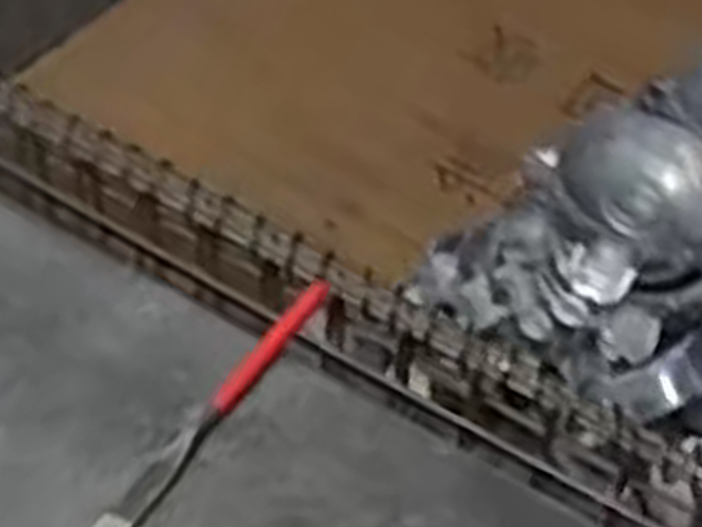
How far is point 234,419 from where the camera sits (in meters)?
0.493

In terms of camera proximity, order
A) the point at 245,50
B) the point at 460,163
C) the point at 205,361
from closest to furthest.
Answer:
the point at 205,361 → the point at 460,163 → the point at 245,50

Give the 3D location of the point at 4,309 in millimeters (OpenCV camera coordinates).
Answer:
(-118, 16, 524)

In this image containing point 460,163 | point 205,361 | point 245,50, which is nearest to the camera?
point 205,361

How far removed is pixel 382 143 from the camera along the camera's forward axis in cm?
157.6

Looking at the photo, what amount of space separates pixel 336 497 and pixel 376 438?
25mm

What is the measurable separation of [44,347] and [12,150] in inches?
22.07

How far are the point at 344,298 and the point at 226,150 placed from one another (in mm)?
674

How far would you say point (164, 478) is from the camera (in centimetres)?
47.6

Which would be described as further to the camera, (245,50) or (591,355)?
(245,50)

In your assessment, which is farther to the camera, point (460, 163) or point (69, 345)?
point (460, 163)

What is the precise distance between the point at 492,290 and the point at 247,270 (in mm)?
227

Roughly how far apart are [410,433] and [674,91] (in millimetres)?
748

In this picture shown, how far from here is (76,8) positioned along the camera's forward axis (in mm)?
1749

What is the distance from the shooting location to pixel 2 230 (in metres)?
0.550

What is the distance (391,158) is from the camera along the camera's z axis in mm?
1578

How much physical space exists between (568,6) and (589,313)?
31.08 inches

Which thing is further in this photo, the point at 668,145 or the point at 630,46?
the point at 630,46

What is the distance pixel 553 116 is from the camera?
64.14 inches

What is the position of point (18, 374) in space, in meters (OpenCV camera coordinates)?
(-0.110, 0.036, 0.507)

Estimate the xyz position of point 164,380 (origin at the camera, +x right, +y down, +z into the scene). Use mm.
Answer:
(-62, 39, 504)

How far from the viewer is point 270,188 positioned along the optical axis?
1.474 metres

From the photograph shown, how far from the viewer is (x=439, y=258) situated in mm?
1239
